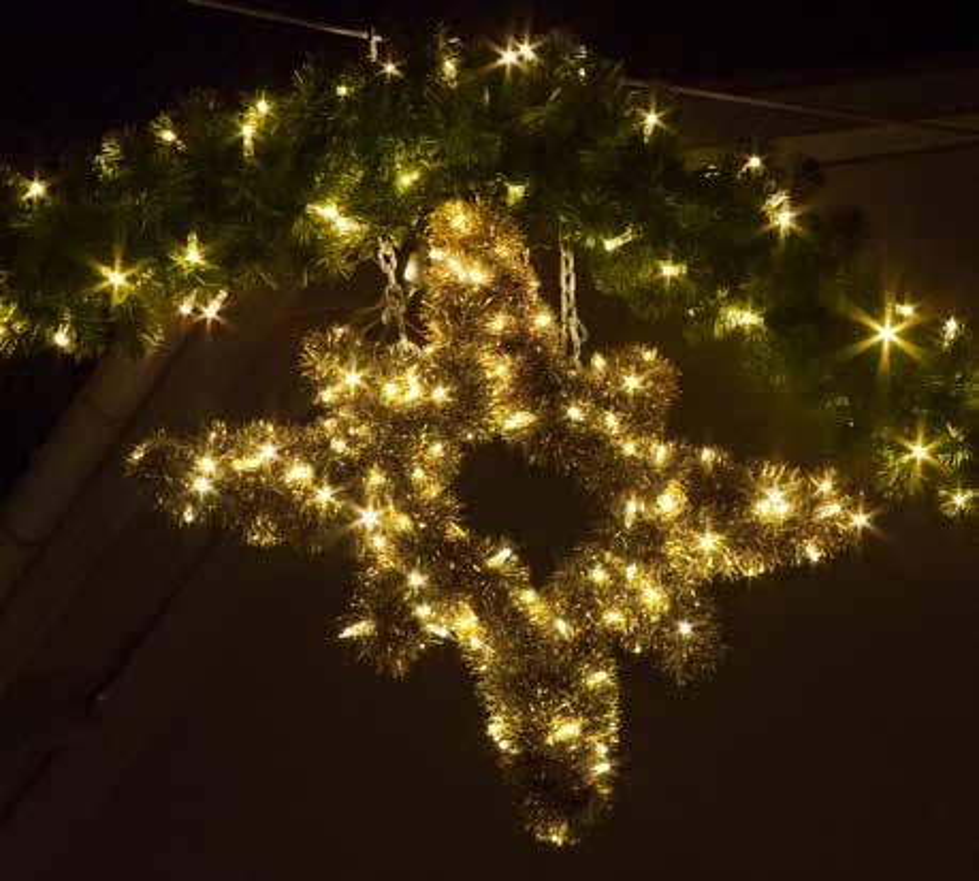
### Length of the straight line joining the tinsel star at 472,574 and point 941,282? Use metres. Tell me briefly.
About 0.93 m.

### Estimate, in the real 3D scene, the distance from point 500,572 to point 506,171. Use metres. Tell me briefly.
Straight line: 0.47 m.

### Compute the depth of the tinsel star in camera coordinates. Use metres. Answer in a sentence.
It's roughly 1.84 m from the lens.

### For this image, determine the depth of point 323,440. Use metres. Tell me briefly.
Somewhere near 1.92 m.

